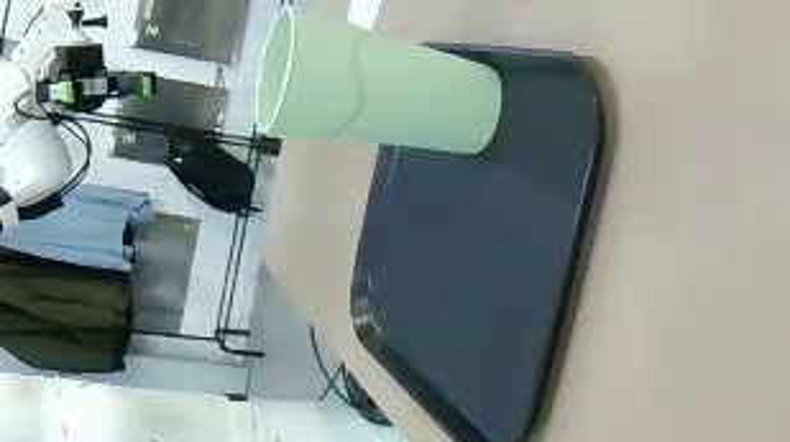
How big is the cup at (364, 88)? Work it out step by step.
Real size ≈ 17.3 cm
Edge pixels: (259, 67), (497, 115)
Size in the image = √((497 - 259)² + (115 - 67)²) = 243 px
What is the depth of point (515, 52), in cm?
60.4
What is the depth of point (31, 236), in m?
4.007
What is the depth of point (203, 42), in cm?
425.3
